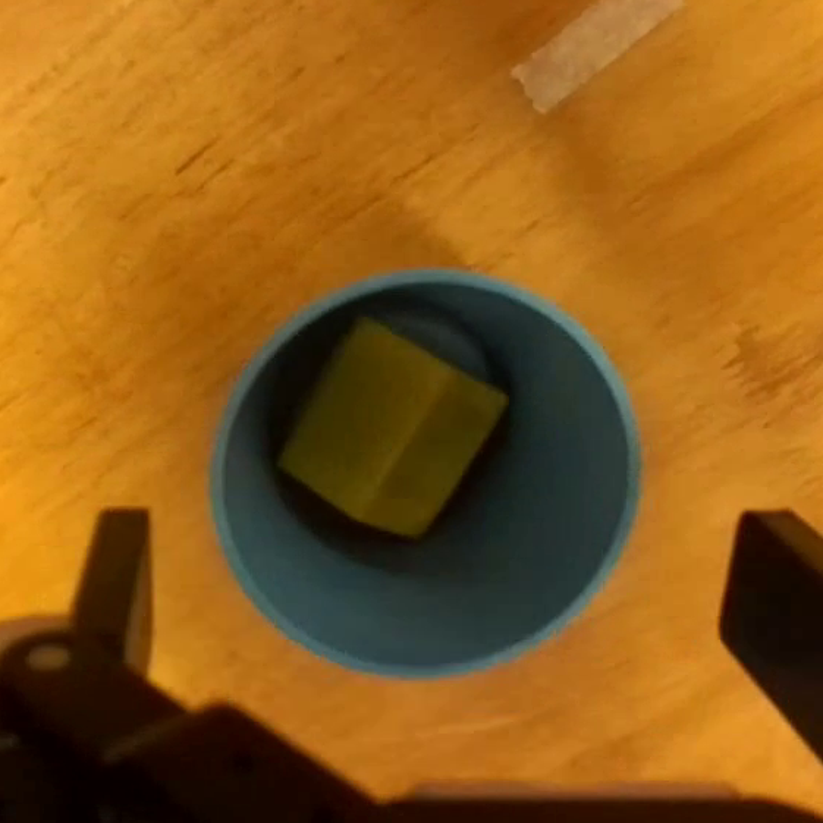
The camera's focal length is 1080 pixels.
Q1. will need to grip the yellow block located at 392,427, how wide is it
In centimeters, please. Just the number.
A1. 4.0

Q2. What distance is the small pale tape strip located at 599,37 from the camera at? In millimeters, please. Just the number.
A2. 254

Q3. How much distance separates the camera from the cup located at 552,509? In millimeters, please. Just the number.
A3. 222

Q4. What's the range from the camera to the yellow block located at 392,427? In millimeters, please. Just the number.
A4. 241

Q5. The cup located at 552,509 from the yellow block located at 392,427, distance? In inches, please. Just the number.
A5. 1.6

